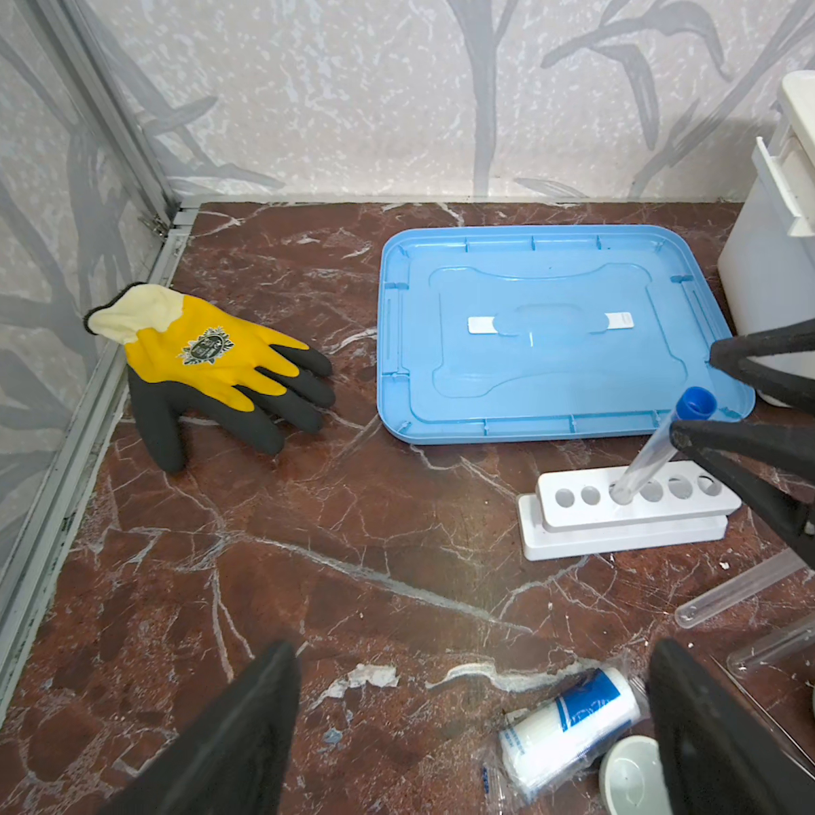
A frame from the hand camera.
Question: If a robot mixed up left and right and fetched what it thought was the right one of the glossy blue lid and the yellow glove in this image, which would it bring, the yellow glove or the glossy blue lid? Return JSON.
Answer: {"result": "the yellow glove"}

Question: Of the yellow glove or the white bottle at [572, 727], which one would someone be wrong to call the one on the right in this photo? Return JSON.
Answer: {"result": "the yellow glove"}

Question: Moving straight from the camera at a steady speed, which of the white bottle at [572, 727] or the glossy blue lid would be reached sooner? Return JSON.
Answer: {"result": "the white bottle"}

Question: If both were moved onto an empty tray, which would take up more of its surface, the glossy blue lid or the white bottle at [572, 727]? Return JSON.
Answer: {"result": "the glossy blue lid"}

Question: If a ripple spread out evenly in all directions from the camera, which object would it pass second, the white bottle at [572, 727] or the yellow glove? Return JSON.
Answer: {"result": "the yellow glove"}

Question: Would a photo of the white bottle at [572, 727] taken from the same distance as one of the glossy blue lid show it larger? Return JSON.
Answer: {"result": "no"}

